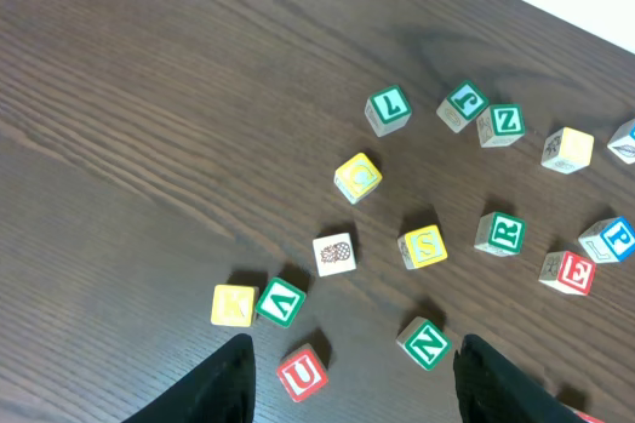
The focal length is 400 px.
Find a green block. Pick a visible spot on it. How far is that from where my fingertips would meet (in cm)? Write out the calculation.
Where the fingertips would meet: at (349, 357), depth ≈ 9.5 cm
Green block: at (281, 301), depth ≈ 30.9 cm
Ahead = object depth − fingertip depth = 30.9 − 9.5 = 21.4 cm
Right of the fingertips ≈ -5.5 cm
Down from the fingertips ≈ 3.1 cm
Total distance = √(ahead² + right² + down²) = √(21.4² + (-5.5)² + 3.1²) = 22.3 cm
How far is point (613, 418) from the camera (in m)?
0.349
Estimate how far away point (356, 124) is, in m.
0.372
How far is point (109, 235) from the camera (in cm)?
33.4
